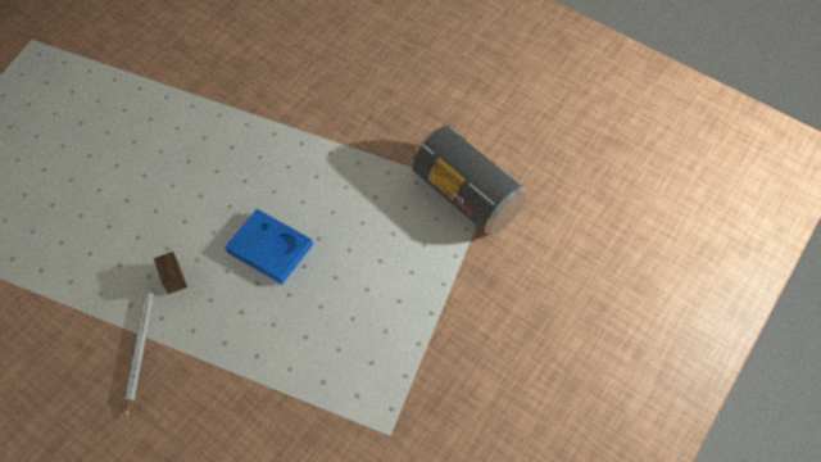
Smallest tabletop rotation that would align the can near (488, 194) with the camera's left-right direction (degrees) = 46°
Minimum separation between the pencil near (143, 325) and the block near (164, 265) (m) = 0.011 metres
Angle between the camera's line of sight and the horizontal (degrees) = 60°
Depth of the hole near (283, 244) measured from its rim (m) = 0.006 metres
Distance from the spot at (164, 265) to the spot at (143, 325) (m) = 0.066 metres
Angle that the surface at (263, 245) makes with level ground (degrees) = 0°
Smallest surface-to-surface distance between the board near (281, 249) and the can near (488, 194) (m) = 0.139 metres
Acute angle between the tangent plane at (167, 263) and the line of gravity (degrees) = 89°
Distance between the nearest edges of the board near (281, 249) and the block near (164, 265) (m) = 0.051 metres
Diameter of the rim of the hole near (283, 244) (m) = 0.027 metres
